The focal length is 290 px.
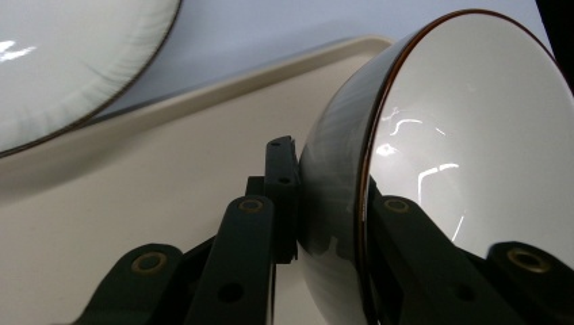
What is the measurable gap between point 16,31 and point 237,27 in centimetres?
9.3

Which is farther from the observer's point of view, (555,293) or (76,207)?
(76,207)

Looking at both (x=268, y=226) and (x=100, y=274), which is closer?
(x=268, y=226)

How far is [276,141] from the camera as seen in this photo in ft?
0.341

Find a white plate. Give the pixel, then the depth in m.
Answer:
(61,54), 0.119 m

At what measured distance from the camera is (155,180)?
13.3cm

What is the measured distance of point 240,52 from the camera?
157mm

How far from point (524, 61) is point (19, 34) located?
0.626ft

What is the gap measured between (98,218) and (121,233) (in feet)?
0.037

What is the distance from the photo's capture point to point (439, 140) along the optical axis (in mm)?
145

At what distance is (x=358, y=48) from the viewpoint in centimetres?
17.7

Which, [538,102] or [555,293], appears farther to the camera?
[538,102]

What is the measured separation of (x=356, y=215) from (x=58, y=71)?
0.423 feet

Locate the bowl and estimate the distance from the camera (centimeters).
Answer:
[460, 136], 13.8 centimeters

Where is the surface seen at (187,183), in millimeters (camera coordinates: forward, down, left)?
(139, 10, 47)

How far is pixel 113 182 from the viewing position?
12.7cm

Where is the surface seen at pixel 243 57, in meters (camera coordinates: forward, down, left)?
(0.158, -0.056, 0.024)

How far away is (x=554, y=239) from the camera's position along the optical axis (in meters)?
0.130

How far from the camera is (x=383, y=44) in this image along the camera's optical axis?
0.182 m
